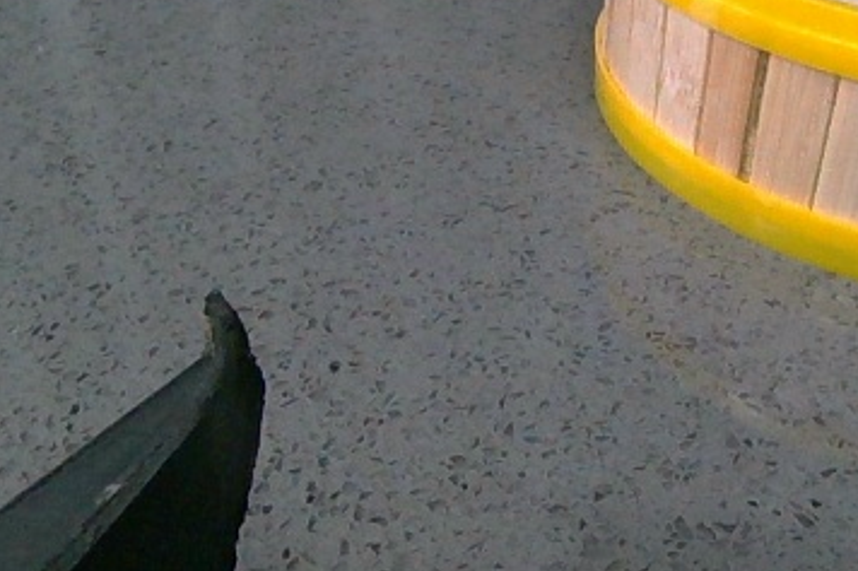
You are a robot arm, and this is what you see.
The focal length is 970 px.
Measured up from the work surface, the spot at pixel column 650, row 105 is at 2 cm.
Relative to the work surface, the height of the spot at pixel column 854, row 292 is 0 cm.
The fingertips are 7 cm off the work surface.
